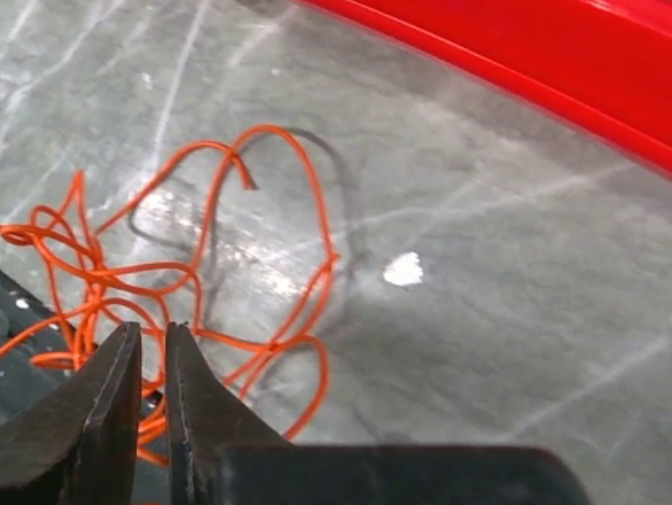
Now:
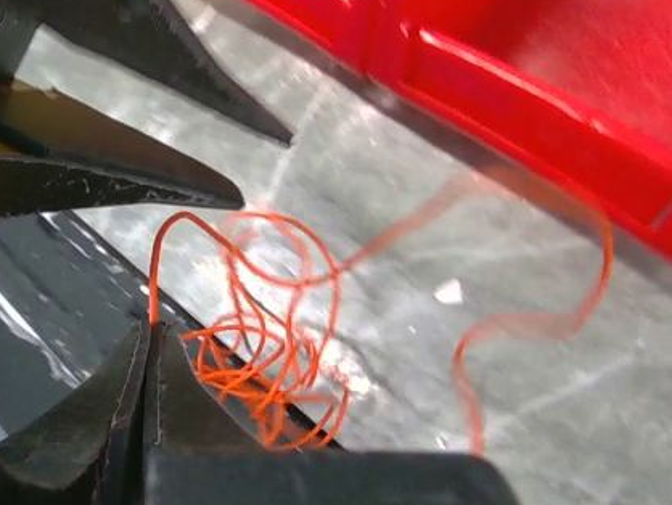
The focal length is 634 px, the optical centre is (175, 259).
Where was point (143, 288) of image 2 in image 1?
[19, 300]
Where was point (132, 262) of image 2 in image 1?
[0, 269]
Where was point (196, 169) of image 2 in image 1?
moved
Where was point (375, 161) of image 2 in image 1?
[282, 99]
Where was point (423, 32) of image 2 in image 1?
out of view
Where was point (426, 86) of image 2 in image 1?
out of view
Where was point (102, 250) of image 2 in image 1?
out of view
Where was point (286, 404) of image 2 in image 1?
hidden
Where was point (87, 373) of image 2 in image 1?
out of view
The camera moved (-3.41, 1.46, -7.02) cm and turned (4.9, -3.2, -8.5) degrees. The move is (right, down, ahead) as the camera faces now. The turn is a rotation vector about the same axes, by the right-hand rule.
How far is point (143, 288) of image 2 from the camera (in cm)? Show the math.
In image 1: (19, 300)
Lens distortion: small
Without the rotation = (19, 300) rotated by (-4.9, 3.2, 8.5) degrees = (47, 333)
Disparity in x = 47 − 143 = -96 px
Pixels from centre = 47 − 175 = -128 px
Depth = (focal length × move right − pixels from centre × move ahead) / disparity = (634 × (-3.41) − (-128) × (-7.02)) / (-96) = (-2161.94 − 898.56) / (-96) = -3060.5 / (-96) = 31.9 cm
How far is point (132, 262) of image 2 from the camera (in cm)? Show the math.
In image 1: (0, 269)
Lens distortion: small
Without the rotation = (0, 269) rotated by (-4.9, 3.2, 8.5) degrees = (33, 300)
Disparity in x = 33 − 132 = -99 px
Pixels from centre = 33 − 175 = -142 px
Depth = (focal length × move right − pixels from centre × move ahead) / disparity = (634 × (-3.41) − (-142) × (-7.02)) / (-99) = (-2161.94 − 996.84) / (-99) = -3158.78 / (-99) = 31.9 cm
